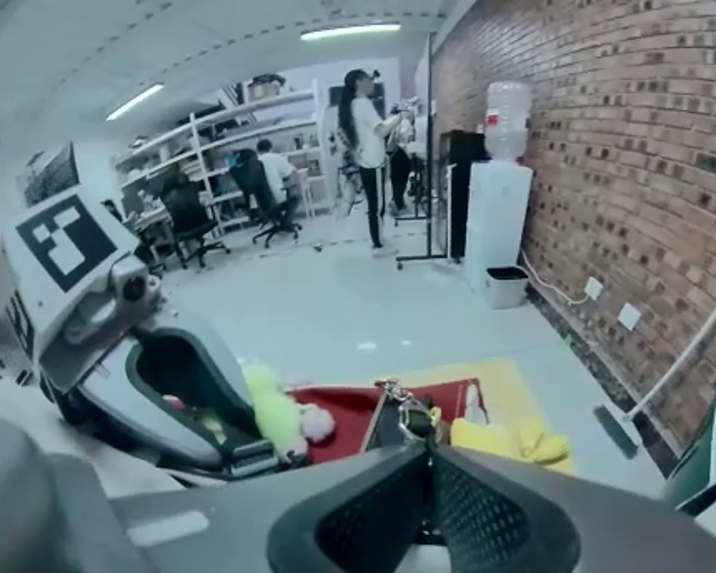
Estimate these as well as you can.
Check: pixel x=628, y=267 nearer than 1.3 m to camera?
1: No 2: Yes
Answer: 2
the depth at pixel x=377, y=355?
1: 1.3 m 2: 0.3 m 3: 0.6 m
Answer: 1
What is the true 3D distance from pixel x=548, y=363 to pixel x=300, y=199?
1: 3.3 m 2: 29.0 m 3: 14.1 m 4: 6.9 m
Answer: 1
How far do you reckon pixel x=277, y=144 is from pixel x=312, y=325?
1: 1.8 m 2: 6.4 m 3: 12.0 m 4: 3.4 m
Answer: 4
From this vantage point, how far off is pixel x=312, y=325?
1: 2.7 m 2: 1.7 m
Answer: 2
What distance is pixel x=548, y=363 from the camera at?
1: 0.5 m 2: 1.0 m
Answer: 2
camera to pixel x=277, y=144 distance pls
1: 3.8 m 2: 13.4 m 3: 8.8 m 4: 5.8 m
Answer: 1
